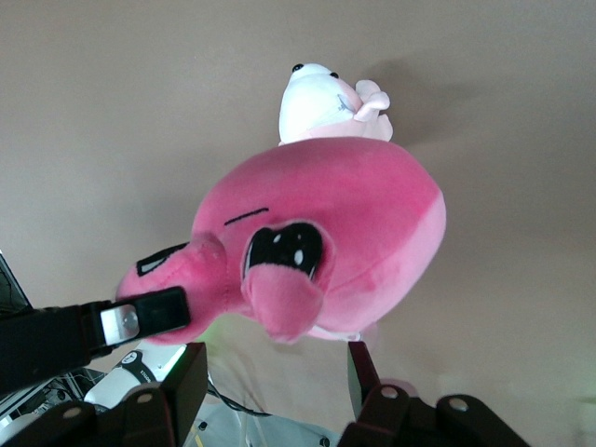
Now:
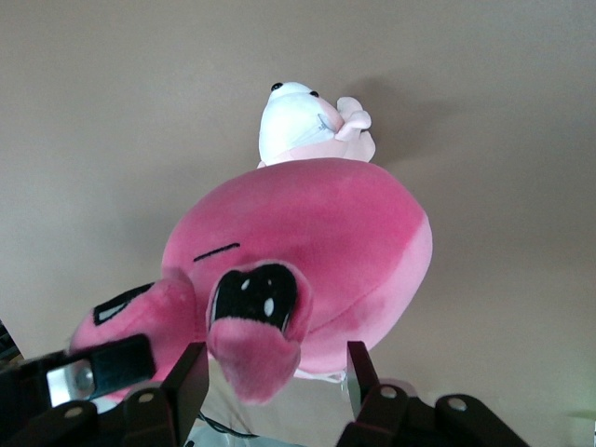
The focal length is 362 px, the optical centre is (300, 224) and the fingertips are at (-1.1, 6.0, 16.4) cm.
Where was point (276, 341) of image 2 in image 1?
[305, 285]
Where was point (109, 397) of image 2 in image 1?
[150, 339]
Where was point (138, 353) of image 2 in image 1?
[175, 302]
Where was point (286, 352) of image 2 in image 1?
[313, 295]
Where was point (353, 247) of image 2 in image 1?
[373, 214]
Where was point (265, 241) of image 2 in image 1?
[293, 206]
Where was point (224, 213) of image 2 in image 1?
[254, 182]
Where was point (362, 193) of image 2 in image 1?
[382, 167]
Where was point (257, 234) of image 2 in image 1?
[285, 200]
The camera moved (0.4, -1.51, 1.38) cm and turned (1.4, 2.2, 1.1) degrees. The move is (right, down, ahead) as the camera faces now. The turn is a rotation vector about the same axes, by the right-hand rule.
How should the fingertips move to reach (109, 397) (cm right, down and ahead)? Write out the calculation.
Match in image 1: (150, 339)
Lens distortion: small
With the camera's turn undone = (150, 339) rotated by (-1.4, -2.2, -1.1) degrees = (135, 354)
Disparity in y = 354 - 397 = -43 px
Pixels from centre = 354 - 224 = 130 px
Depth = (focal length × move down - pixels from centre × move ahead) / disparity = (362 × (-1.51) - 130 × 1.38) / (-43) = (-546.62 - 179.4) / (-43) = -726.02 / (-43) = 16.9 cm
Right of the camera = (x - centre x) × depth / focal length = (109 - 300) × 16.9 / 362 = -8.9 cm
Down from the camera = (y - centre y) × depth / focal length = (397 - 224) × 16.9 / 362 = 8.1 cm
Offset = (right, down, depth) - fingertips = (-8.9, 8.1, 16.9) - (-1.1, 6.0, 16.4) = (-7.8, 2.1, 0.5) cm
Between the fingers? no
